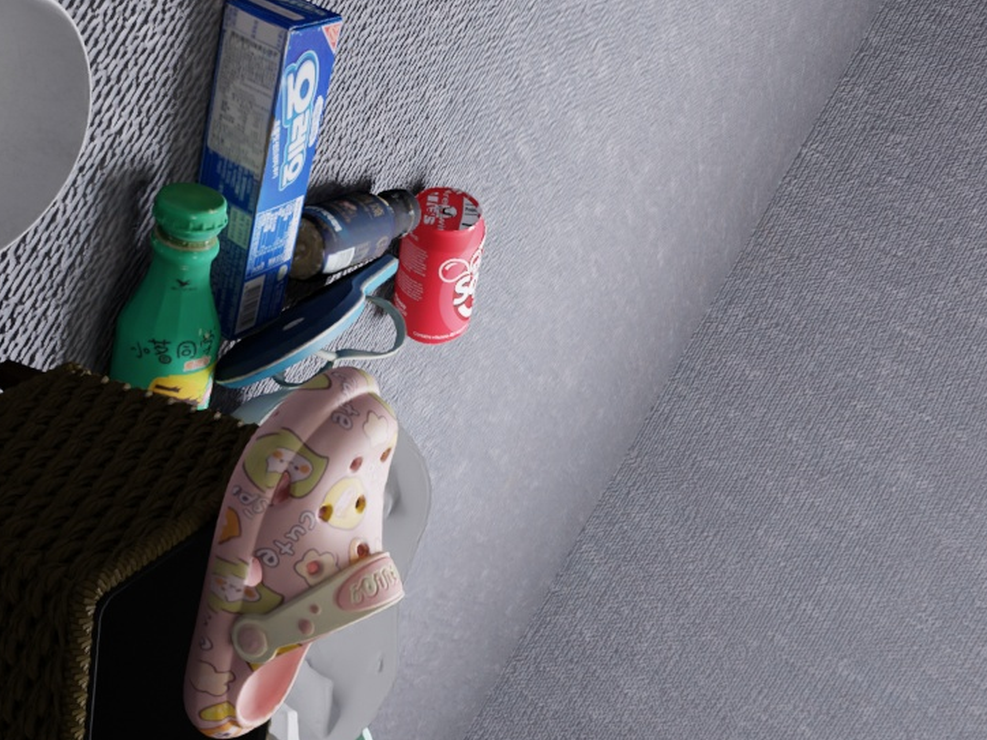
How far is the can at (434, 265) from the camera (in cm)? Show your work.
Endpoints: (447, 187), (424, 344)
Real span ~ 14.6 cm
Apparent span = sqrt((447 - 424)**2 + (344 - 187)**2) = 159 px
Focal length ~ 1250 px
Depth = focal length * real span / apparent span = 1250 * 14.6 / 159 = 114.8 cm
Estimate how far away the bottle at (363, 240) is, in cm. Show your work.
Endpoints: (294, 249), (420, 212)
Real span ~ 10.3 cm
Apparent span = sqrt((420 - 294)**2 + (249 - 212)**2) = 131 px
Depth = focal length * real span / apparent span = 1250 * 10.3 / 131 = 98.3 cm
